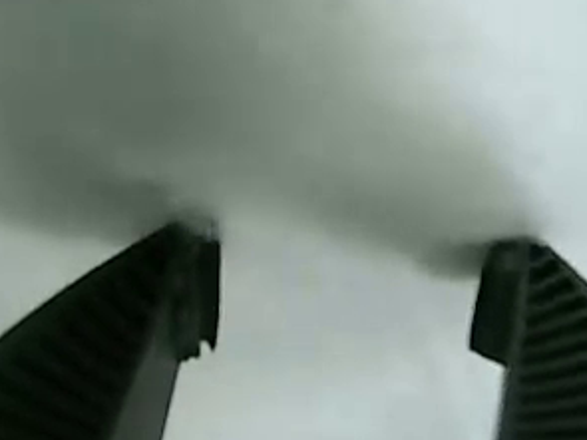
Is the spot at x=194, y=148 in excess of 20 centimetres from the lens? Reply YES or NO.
NO
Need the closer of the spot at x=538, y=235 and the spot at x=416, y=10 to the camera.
the spot at x=416, y=10
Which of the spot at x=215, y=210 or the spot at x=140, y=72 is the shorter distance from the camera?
the spot at x=140, y=72
